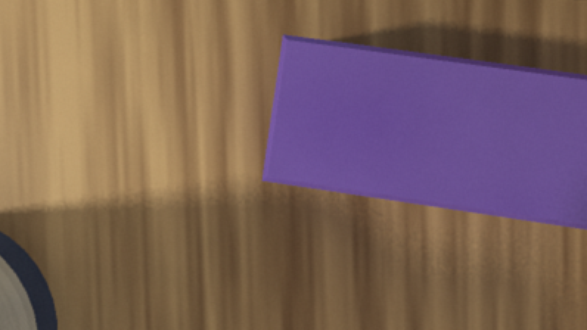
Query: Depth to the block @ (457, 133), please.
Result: approximately 0.189m
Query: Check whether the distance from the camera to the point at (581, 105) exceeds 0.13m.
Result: yes
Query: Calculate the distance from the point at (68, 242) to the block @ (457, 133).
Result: approximately 0.107m
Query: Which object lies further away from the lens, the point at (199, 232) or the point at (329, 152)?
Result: the point at (199, 232)
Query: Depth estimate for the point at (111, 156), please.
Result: approximately 0.227m
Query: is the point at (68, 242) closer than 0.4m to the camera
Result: yes
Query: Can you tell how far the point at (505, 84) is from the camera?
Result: approximately 0.188m
